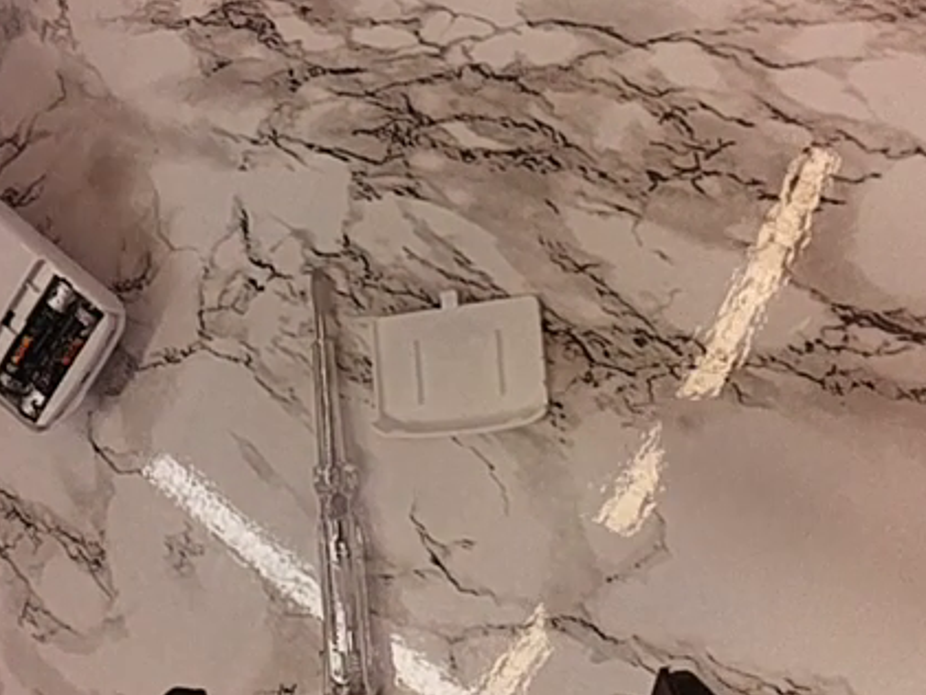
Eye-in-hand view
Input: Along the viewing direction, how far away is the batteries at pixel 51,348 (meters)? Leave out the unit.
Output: 0.221
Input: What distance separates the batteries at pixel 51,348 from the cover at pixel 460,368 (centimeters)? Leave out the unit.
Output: 12.9
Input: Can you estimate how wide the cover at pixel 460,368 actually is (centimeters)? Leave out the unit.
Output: 4.9
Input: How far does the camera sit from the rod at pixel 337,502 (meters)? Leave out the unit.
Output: 0.209
